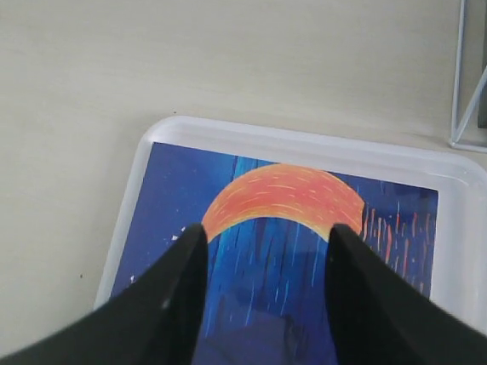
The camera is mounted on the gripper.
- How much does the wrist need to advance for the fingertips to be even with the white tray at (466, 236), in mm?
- It's 143 mm.
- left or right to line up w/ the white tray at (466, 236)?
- Looks like right.
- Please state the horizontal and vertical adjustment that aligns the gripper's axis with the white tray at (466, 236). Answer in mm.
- It's 134 mm to the right and 88 mm down in the gripper's frame.
